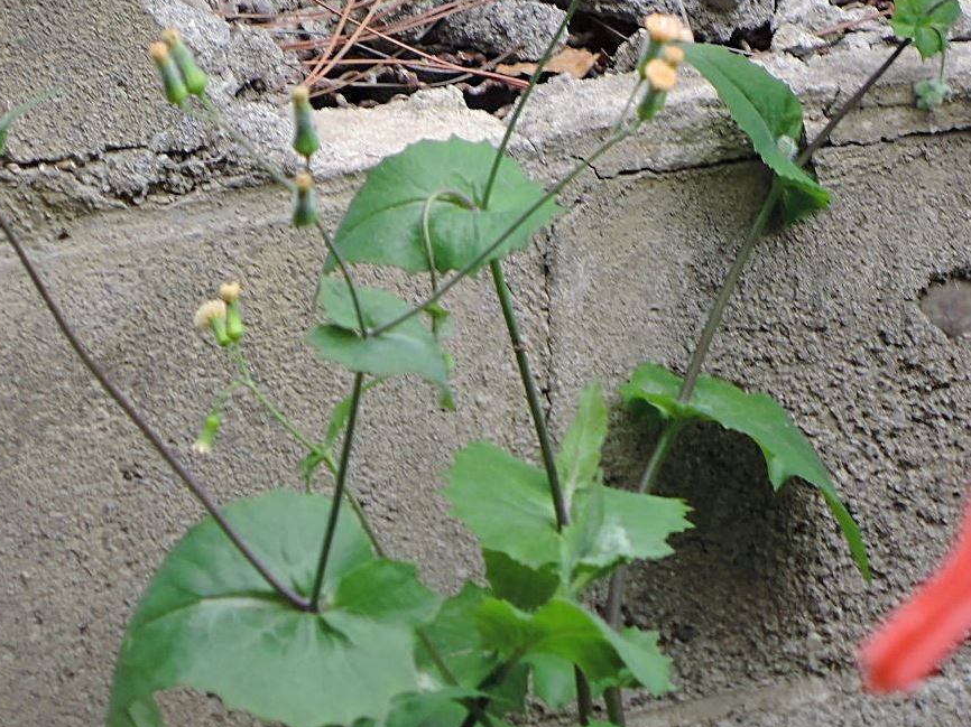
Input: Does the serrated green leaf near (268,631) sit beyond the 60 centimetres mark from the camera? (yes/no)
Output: No
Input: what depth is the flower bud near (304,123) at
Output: 40.5 centimetres from the camera.
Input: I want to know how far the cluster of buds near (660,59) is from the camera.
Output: Estimated at 40.5 centimetres.
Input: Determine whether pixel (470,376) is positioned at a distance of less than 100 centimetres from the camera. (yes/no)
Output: Yes
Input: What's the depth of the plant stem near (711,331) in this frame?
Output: About 54.1 centimetres.
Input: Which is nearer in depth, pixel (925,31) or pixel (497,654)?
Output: Going with pixel (497,654).
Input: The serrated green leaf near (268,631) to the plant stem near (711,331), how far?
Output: Close to 17.1 centimetres.
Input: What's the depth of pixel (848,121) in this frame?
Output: 56.7 centimetres.
